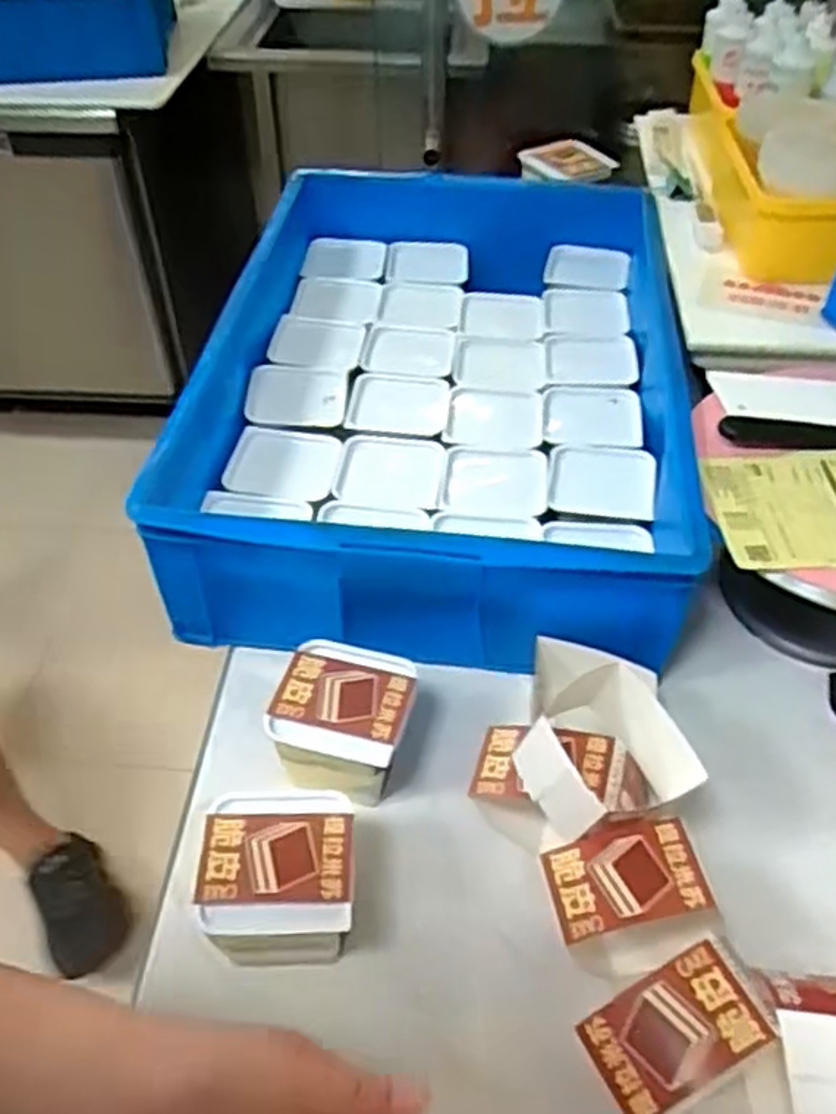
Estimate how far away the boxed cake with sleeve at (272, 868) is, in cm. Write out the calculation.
Opposite edges: (272, 795), (272, 965)
Physical size ~ 11.0 cm
Apparent size = 965 - 795 = 170 px
Focal length ~ 930 px
Depth = focal length * physical size / apparent size = 930 * 11.0 / 170 = 60.2 cm
